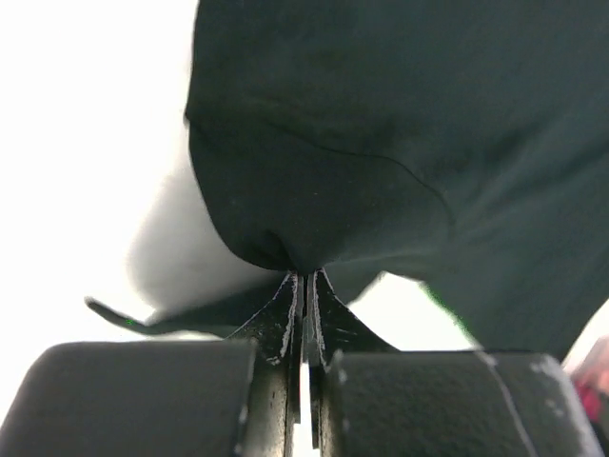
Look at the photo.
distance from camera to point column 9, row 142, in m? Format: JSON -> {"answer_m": 0.153}
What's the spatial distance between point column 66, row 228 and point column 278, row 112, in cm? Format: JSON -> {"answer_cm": 11.6}
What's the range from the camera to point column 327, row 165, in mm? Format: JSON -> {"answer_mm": 217}
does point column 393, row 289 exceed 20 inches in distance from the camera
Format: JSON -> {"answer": false}
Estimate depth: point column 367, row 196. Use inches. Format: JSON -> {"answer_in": 9.1}
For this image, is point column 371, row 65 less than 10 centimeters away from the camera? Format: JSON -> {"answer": false}
